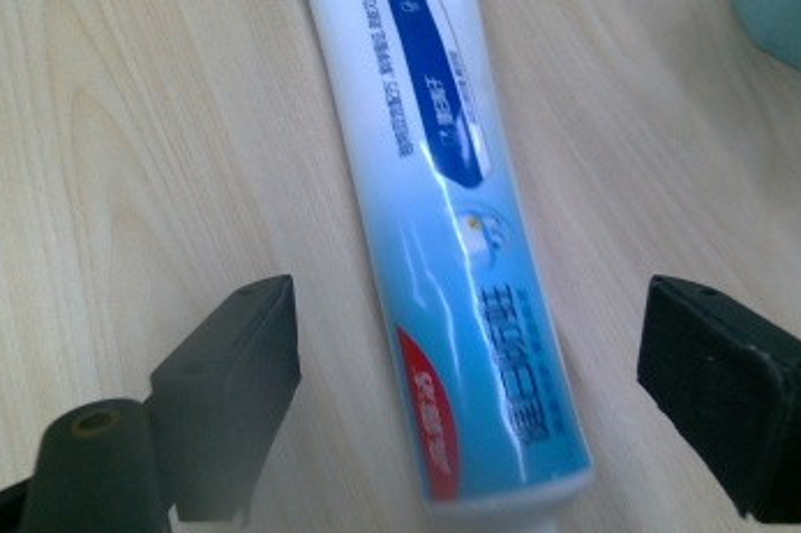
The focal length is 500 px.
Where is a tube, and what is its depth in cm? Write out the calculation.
Pixel: (460, 278)
Edge pixels: (377, 290), (532, 254)
Apparent size = sqrt((532 - 377)^2 + (290 - 254)^2) = 159 px
Real size: about 3.6 cm
Distance = focal length * real size / apparent size = 500 * 3.6 / 159 = 11.3 cm
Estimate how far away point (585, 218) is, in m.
0.146
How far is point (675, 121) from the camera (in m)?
0.153
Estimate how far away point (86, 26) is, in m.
0.159
